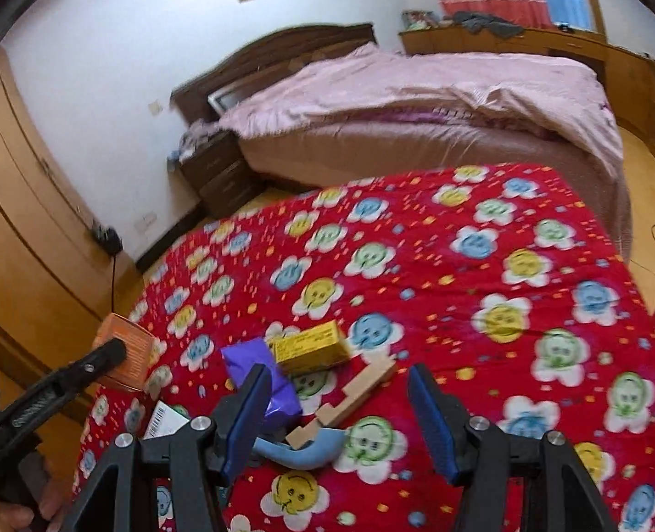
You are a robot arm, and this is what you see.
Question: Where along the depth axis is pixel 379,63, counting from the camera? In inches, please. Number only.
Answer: 70.6

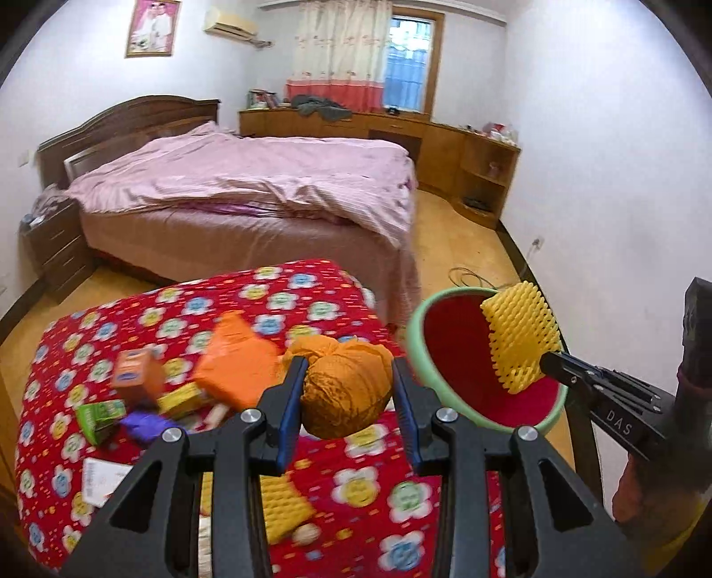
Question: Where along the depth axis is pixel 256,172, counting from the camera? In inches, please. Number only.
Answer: 43.0

